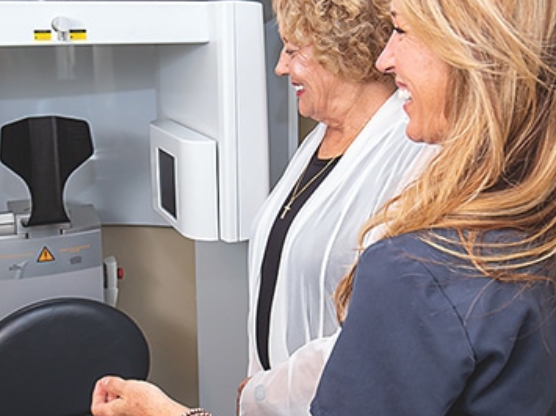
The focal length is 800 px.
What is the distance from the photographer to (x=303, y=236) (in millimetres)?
1252

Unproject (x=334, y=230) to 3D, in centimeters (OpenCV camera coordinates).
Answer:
(8, 3, 123)

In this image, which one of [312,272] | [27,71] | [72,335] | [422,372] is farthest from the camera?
[27,71]

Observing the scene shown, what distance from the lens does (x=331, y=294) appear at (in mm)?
1243

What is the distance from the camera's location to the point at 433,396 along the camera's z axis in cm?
78

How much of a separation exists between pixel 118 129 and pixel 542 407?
149cm

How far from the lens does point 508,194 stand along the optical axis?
2.61 ft

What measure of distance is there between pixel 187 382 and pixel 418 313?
169 cm

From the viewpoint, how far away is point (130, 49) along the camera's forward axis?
205cm

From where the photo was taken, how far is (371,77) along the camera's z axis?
1.31 m

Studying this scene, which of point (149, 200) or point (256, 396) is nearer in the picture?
point (256, 396)

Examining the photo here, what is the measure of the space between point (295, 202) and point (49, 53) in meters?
0.95

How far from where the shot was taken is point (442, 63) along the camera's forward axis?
2.68 feet

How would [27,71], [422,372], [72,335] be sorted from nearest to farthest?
[422,372], [72,335], [27,71]

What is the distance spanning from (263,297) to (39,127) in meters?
0.62

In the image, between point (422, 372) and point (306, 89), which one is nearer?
point (422, 372)

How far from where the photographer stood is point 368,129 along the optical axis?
126 centimetres

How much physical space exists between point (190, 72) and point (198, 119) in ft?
0.32

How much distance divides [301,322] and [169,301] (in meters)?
1.06

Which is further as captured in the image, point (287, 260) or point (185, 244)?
point (185, 244)

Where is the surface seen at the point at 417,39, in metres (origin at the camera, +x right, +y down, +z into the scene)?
(0.14, -0.17, 0.83)

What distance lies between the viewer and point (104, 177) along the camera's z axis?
2.11m

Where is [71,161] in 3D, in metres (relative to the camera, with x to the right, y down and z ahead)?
(-0.44, -0.10, 1.69)
